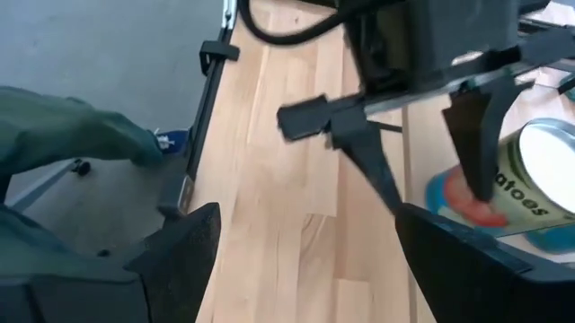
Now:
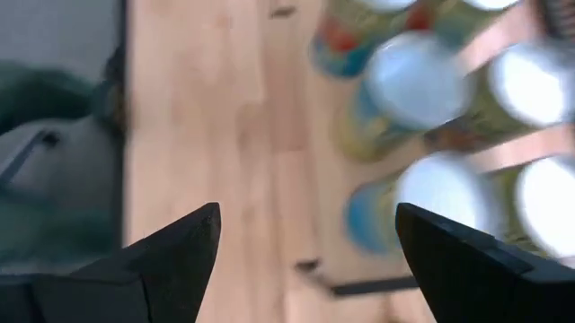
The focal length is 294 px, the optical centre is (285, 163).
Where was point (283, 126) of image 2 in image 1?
[351, 249]
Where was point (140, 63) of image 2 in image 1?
[215, 147]
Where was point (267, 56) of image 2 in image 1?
[344, 166]
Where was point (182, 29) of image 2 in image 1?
[265, 120]
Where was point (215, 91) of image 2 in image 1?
[285, 193]
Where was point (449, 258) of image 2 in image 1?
on the gripper
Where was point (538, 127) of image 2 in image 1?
out of view
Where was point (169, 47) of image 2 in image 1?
[248, 136]
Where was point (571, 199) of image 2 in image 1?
out of view
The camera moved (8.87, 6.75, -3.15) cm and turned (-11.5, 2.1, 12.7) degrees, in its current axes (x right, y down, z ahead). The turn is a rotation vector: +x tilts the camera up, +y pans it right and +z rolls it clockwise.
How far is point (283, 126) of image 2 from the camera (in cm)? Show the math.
Match in image 1: (351, 249)
Lens distortion: small
With the camera's turn undone = (351, 249) rotated by (11.5, -2.1, -12.7) degrees = (348, 173)
Shift in x = 348 − 283 = 65 px
Pixels from centre = 348 − 285 = 63 px
Depth = (focal length × move right − pixels from centre × move ahead) ÷ shift = (294 × 8.87 − 63 × (-3.15)) ÷ 65 = (2607.78 − (-198.45)) ÷ 65 = 2806.23 ÷ 65 = 43.2 cm
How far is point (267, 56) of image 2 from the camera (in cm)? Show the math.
Match in image 1: (344, 166)
Lens distortion: small
With the camera's turn undone = (344, 166) rotated by (11.5, -2.1, -12.7) degrees = (327, 95)
Shift in x = 327 − 267 = 60 px
Pixels from centre = 327 − 285 = 42 px
Depth = (focal length × move right − pixels from centre × move ahead) ÷ shift = (294 × 8.87 − 42 × (-3.15)) ÷ 60 = (2607.78 − (-132.3)) ÷ 60 = 2740.08 ÷ 60 = 45.7 cm
